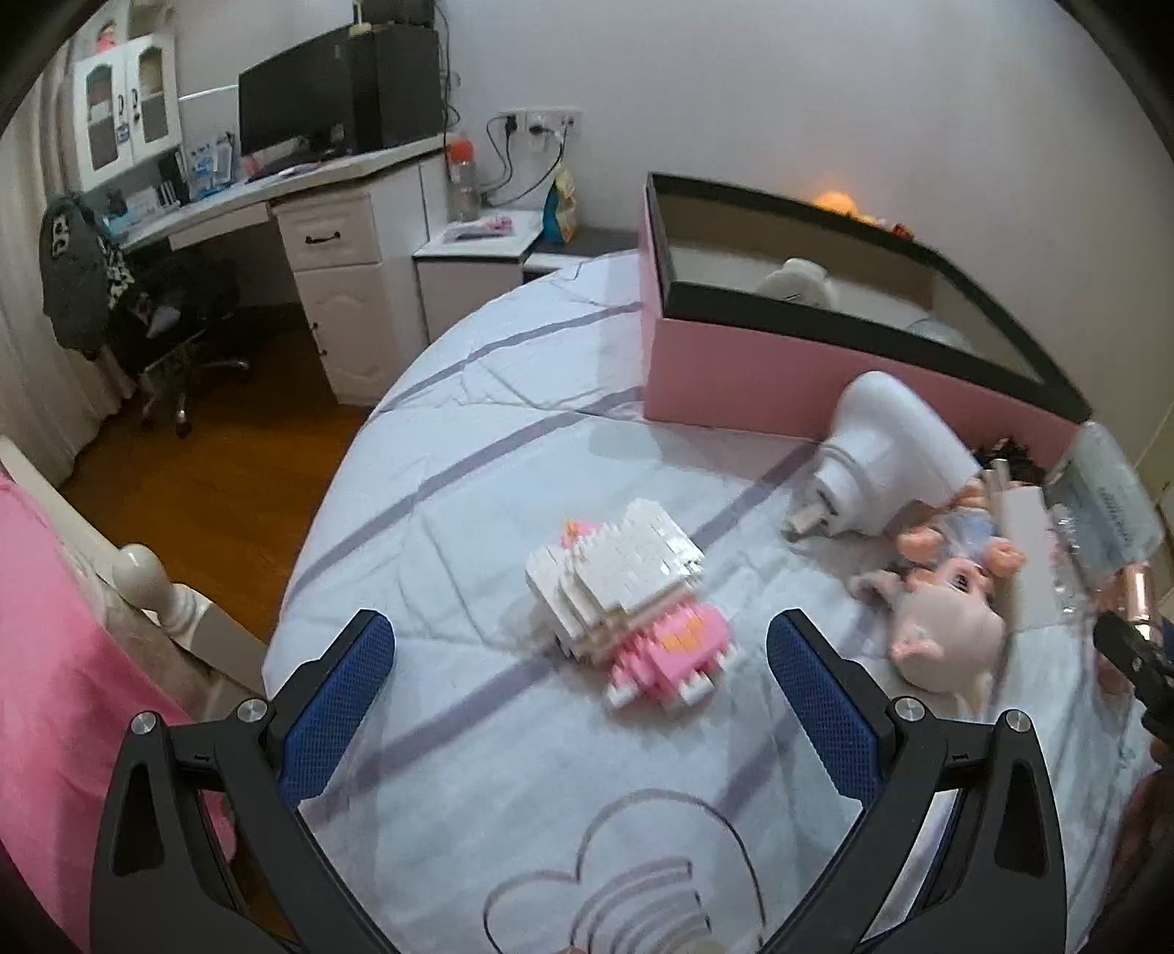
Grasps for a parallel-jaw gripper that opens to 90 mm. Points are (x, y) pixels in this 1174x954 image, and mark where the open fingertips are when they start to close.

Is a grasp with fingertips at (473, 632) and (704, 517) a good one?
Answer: Yes

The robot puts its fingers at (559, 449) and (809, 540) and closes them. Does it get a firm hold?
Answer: No

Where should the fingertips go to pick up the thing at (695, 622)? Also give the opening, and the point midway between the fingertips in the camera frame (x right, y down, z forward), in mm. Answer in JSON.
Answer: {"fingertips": [[514, 660], [718, 568]], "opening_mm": 63, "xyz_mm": [13, 34, 115]}

